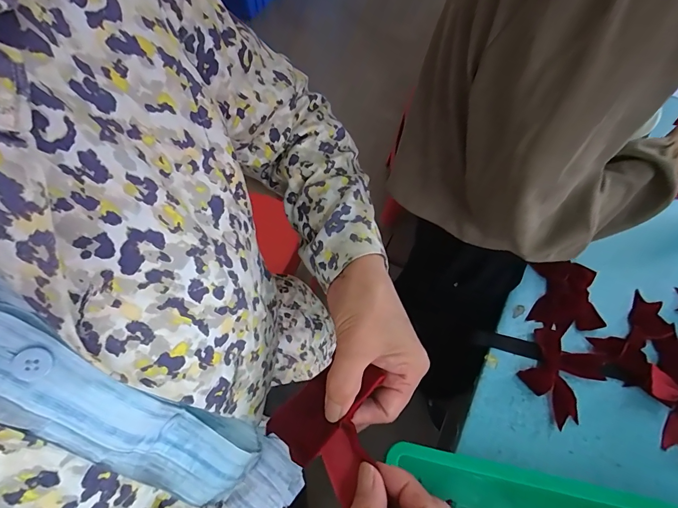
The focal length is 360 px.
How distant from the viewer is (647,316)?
1.935ft

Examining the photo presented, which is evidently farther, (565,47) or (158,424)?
(565,47)

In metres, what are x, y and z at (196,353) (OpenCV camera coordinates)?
(-0.075, 0.052, 0.191)

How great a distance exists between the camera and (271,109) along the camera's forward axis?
27.5 cm

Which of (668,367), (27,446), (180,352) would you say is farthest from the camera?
(668,367)

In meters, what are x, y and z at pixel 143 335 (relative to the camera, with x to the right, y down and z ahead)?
(-0.092, 0.038, 0.172)

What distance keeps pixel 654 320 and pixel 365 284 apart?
0.603m

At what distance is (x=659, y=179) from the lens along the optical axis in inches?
16.31

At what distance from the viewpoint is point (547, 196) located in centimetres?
35.1

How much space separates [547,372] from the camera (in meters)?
0.543

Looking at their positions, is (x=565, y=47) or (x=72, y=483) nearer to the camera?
(x=72, y=483)

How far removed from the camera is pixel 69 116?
0.142 m

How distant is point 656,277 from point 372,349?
651 mm

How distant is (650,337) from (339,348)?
59.6cm

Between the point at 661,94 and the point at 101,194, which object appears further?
the point at 661,94

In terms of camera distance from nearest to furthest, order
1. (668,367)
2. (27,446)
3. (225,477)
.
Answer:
(27,446) < (225,477) < (668,367)

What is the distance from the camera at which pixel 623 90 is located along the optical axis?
0.269 meters

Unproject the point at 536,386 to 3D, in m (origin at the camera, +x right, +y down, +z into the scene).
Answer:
(0.293, 0.197, 0.541)

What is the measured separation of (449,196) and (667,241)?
1.599 ft

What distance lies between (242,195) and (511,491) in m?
0.516

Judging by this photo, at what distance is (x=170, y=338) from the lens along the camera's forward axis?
0.181 m

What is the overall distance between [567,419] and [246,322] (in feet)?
1.711

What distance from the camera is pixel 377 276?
0.826 feet
